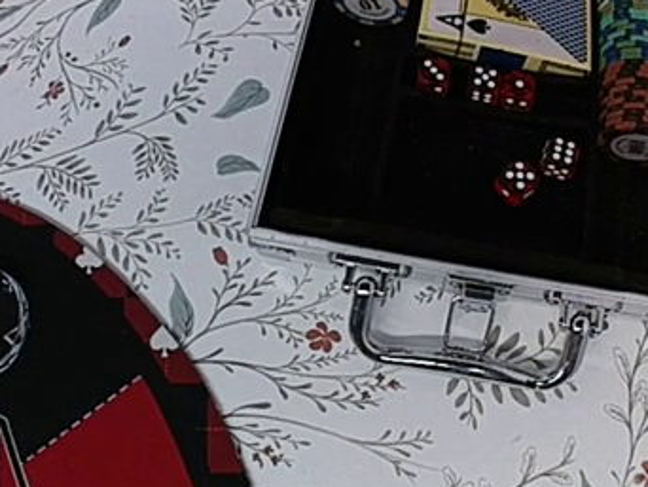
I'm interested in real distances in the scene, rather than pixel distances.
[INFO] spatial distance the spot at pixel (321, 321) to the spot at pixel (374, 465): 7 cm
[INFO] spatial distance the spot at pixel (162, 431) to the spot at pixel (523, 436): 16 cm
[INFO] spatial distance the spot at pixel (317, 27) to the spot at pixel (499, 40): 9 cm
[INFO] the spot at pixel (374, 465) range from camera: 27 cm
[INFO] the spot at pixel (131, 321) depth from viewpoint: 30 cm
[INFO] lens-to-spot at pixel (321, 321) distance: 29 cm
